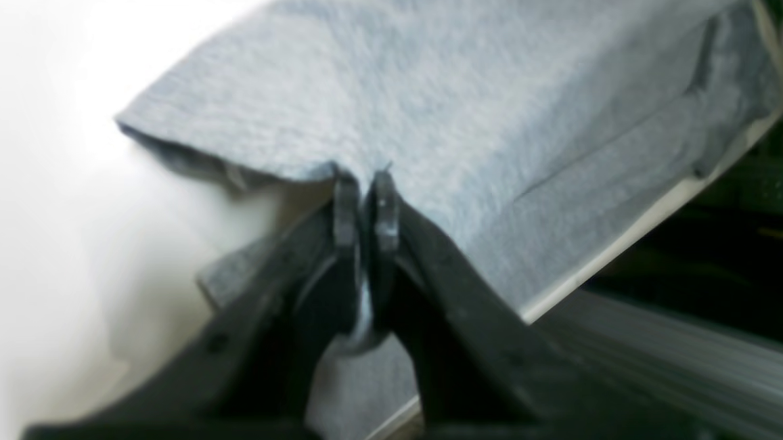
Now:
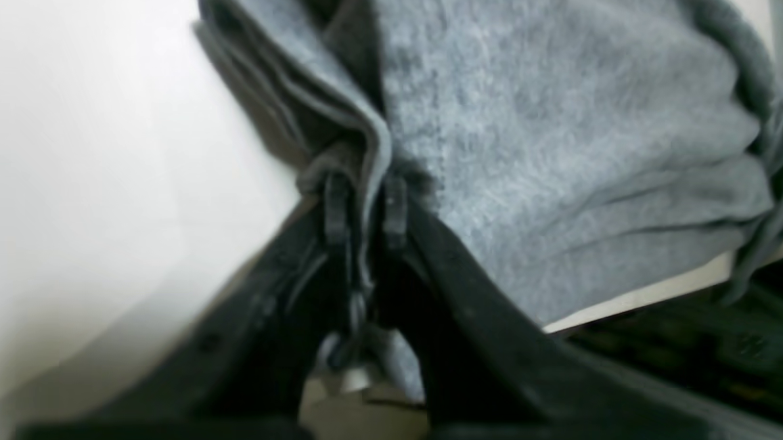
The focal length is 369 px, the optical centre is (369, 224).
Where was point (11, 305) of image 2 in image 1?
out of view
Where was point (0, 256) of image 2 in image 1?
out of view
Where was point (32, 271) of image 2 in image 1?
out of view
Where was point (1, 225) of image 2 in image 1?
out of view
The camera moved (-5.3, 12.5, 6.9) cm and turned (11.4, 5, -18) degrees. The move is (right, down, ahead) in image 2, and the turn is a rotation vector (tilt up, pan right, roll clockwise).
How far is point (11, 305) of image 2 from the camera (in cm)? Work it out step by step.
Match in image 1: out of view, so can't triangulate
Depth ≈ 9.0 cm
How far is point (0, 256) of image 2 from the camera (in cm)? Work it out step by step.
Match in image 1: out of view, so can't triangulate
Depth ≈ 8.8 cm
